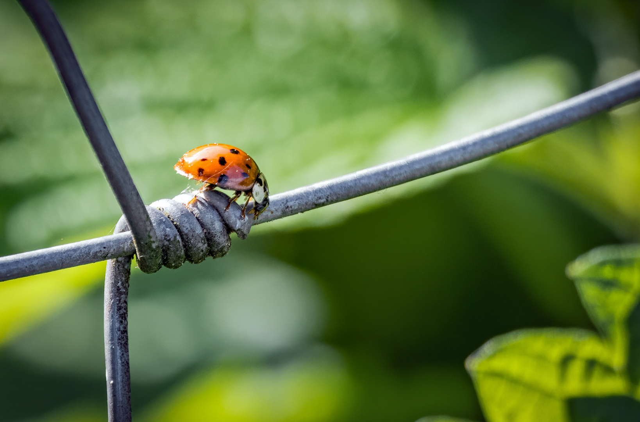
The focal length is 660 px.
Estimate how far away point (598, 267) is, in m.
0.070
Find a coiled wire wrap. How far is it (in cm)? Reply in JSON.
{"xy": [194, 226], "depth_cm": 5.5}
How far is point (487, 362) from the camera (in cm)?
6.7
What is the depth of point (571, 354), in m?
0.068
